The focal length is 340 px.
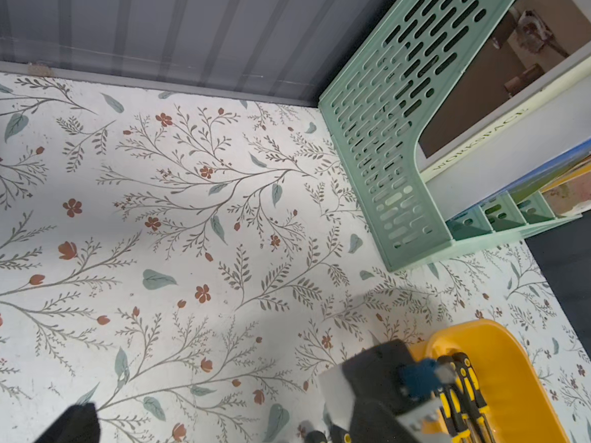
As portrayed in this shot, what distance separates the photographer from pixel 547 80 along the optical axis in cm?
32.8

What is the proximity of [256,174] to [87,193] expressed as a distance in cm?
18.9

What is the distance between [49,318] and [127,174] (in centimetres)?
14.3

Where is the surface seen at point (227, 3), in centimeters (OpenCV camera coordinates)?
(-7.4, -21.7, 35.7)

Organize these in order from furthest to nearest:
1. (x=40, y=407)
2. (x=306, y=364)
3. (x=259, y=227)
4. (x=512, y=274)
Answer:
(x=512, y=274) > (x=259, y=227) > (x=306, y=364) > (x=40, y=407)

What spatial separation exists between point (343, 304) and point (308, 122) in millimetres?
238

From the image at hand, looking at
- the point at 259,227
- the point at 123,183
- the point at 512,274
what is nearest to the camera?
the point at 123,183

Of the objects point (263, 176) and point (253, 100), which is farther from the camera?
point (253, 100)

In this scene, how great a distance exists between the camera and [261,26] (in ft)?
1.308

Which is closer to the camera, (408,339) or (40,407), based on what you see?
(40,407)

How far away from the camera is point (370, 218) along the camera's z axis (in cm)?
46.7

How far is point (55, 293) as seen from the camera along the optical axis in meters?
0.234

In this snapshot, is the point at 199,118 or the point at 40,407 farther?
the point at 199,118

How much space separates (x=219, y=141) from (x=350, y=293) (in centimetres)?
22.2

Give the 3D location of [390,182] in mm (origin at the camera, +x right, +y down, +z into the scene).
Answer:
(106, -43, 442)

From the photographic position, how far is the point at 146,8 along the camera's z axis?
1.066 ft

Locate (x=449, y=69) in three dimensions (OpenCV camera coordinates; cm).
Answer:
(14.4, -14.0, 37.8)

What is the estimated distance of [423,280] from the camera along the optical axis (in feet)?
1.580

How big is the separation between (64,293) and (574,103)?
0.448 m

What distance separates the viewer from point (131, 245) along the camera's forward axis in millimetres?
284

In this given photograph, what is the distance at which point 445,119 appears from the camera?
15.32 inches

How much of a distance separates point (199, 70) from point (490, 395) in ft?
1.617

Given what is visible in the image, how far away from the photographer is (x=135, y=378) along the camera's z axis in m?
0.245
